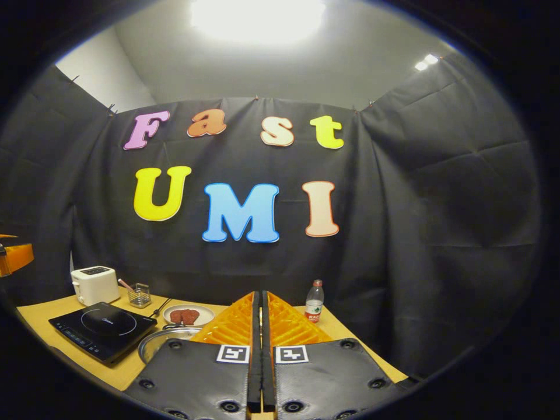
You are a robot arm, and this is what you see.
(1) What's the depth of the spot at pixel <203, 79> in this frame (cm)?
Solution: 171.4
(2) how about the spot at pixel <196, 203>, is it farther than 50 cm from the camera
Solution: Yes.
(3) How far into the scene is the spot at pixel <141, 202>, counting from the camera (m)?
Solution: 0.788
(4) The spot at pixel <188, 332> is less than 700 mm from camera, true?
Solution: Yes.
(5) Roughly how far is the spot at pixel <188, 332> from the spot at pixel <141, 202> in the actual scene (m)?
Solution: 0.763
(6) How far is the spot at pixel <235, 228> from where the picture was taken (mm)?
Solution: 842
